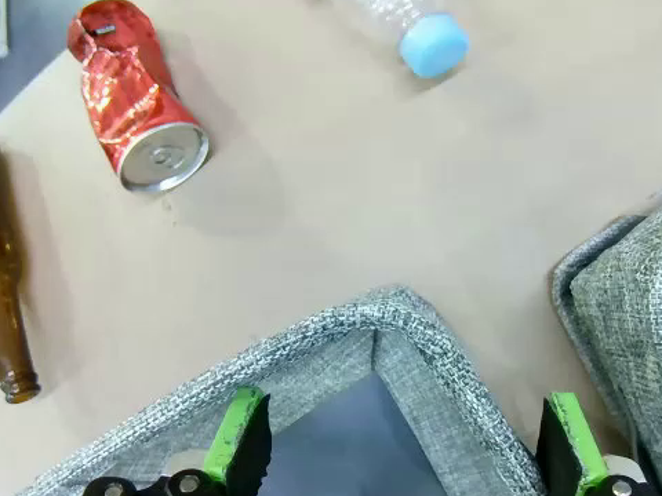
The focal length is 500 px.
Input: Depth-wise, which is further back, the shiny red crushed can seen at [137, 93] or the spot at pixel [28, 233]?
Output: The spot at pixel [28, 233].
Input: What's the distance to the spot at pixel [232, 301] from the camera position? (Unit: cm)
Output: 25.3 centimeters.
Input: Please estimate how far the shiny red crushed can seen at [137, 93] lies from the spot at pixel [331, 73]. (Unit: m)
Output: 0.106 meters.
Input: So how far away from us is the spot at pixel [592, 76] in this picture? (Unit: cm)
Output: 24.6 centimeters.
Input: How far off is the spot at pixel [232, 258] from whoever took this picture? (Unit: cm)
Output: 25.8 centimeters.
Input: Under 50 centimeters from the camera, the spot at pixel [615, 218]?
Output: Yes.
